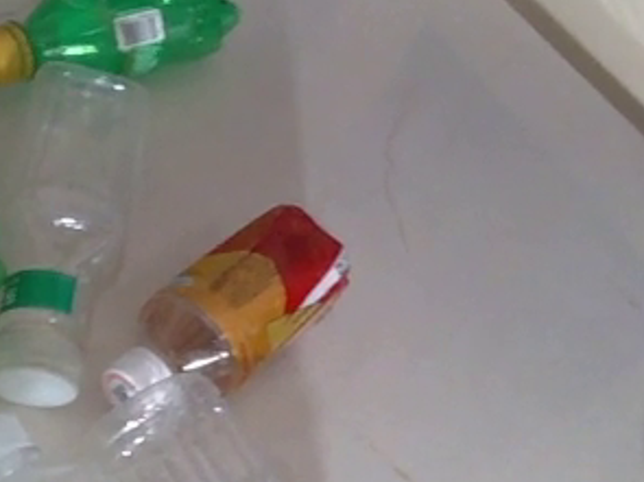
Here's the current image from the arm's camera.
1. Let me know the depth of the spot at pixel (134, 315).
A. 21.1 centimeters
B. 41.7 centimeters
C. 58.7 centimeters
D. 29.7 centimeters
B.
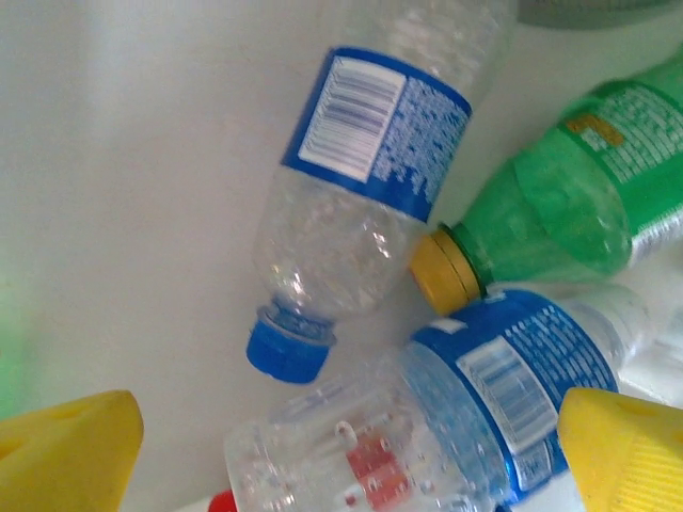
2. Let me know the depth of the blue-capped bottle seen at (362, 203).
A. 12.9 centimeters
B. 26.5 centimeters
A.
